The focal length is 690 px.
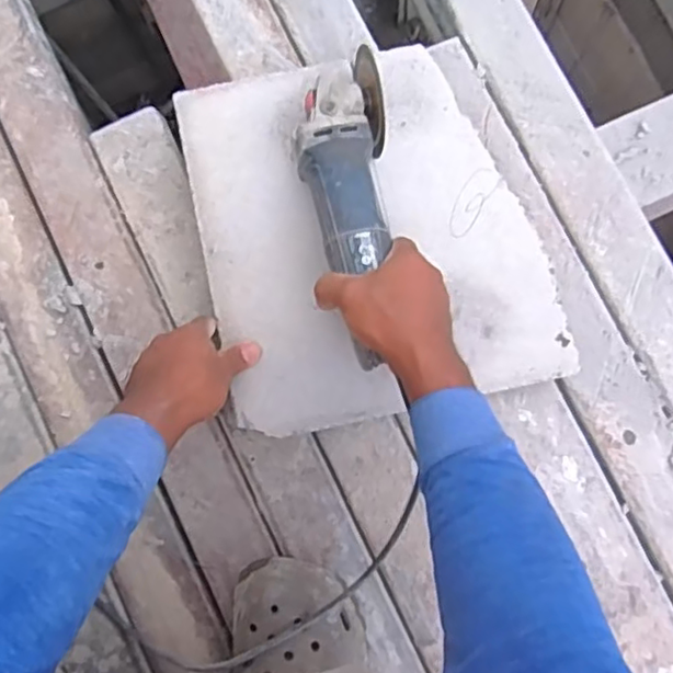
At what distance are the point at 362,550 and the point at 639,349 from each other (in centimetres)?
34.0

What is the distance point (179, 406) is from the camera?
502 mm

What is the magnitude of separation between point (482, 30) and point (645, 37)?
182.2 cm

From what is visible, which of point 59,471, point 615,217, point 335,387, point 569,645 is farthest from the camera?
point 615,217

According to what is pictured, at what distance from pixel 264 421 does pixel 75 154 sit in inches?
14.01

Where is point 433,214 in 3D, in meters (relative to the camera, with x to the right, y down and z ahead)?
(0.093, -0.117, 0.660)

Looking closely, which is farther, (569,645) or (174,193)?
(174,193)

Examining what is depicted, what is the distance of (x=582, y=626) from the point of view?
38.6 cm

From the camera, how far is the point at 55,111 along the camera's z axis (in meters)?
0.732

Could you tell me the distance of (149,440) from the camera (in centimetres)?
47.4

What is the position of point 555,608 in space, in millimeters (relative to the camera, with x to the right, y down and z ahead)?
(124, 155, 392)

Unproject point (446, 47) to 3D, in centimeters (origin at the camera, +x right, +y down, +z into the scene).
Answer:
(11.8, -30.9, 73.7)

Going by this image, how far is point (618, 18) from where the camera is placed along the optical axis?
2.312 metres

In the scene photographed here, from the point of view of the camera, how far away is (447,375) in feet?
1.595

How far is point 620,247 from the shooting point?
2.303ft

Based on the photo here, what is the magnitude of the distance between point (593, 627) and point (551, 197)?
0.451 meters

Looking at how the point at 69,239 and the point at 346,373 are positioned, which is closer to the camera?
the point at 346,373

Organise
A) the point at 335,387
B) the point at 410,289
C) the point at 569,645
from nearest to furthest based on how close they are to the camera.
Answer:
1. the point at 569,645
2. the point at 410,289
3. the point at 335,387

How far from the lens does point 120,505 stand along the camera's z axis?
42.9 centimetres

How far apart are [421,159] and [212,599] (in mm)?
476

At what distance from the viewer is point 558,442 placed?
0.677 m

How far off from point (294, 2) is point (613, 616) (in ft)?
2.322

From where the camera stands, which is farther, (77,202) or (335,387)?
(77,202)
